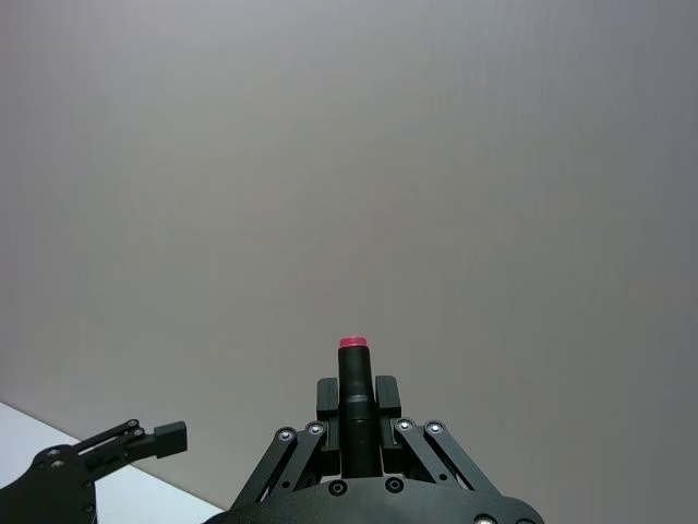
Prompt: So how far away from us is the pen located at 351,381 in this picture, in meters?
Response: 0.15

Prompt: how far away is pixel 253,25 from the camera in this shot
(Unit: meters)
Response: 0.40

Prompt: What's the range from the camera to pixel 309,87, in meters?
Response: 0.38

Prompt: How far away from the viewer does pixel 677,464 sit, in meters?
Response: 0.27

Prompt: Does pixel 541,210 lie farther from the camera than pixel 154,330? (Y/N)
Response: N

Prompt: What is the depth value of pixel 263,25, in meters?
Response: 0.40

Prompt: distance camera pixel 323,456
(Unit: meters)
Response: 0.13

